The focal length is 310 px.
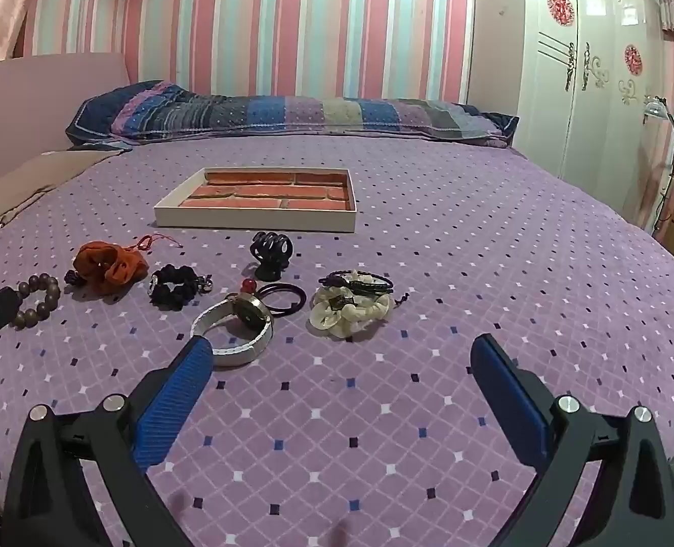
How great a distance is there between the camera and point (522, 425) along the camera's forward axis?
6.9cm

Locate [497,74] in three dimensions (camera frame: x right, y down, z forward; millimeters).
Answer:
(921, -1118, 1341)

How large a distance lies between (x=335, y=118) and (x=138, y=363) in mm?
1236

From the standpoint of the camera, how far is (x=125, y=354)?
24.3cm

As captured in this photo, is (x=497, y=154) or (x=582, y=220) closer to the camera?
(x=582, y=220)

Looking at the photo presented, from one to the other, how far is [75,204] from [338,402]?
0.735 metres

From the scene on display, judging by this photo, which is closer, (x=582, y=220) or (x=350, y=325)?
(x=350, y=325)

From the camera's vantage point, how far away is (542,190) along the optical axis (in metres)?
0.791

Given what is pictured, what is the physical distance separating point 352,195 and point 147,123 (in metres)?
1.190

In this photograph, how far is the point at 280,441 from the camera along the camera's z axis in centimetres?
20.5

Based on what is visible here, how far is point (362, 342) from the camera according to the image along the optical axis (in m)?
0.285

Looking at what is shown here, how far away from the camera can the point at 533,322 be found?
0.308 metres

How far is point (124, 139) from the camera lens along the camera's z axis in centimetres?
109.6

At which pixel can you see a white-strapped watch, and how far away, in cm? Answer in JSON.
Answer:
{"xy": [237, 327], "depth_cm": 29.4}

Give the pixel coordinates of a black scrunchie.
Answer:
(177, 285)

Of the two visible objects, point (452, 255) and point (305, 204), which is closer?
point (452, 255)

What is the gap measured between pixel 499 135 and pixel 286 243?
145.5 centimetres

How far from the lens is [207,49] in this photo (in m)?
1.446

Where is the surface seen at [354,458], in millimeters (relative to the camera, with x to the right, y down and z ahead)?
(13, 135, 198)

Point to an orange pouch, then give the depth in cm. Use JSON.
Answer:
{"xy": [109, 264], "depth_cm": 28.4}

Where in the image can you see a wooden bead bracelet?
(37,300)

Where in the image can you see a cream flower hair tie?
[349, 310]

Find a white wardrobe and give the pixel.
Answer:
(587,80)
